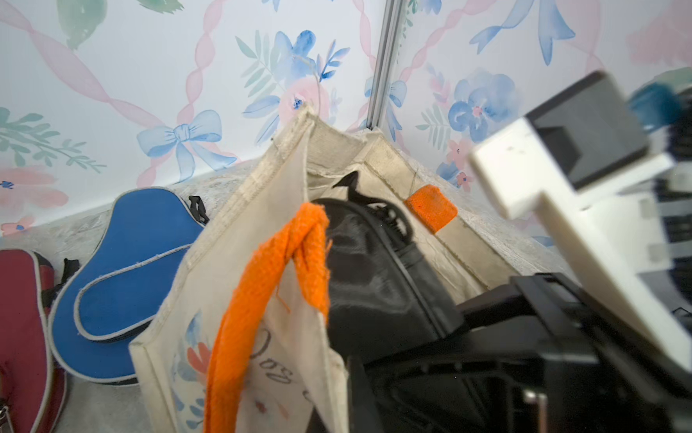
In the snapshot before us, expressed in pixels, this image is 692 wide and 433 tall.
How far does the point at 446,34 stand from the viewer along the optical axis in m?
0.572

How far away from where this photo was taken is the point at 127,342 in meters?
0.274

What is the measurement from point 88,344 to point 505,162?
1.290 ft

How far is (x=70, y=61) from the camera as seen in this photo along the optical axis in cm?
34.9

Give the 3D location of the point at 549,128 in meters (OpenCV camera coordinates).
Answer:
(0.066, -0.027, 0.086)

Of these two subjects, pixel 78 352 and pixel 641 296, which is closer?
pixel 641 296

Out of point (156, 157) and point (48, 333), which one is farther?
point (156, 157)

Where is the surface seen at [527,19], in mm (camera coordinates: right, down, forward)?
(316, -320, 461)

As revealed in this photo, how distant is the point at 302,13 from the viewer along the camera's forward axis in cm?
51.1

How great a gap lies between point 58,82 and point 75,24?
0.249 feet

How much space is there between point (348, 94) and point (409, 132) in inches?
7.63

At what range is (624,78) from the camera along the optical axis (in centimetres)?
40.1

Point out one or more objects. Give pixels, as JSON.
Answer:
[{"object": "orange handle", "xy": [258, 303]}]

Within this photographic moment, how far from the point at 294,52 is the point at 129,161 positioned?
0.362 meters

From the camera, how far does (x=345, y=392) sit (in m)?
0.074

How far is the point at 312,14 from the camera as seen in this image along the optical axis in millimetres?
524

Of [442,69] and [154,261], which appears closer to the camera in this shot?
[154,261]

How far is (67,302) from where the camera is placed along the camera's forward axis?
11.42 inches
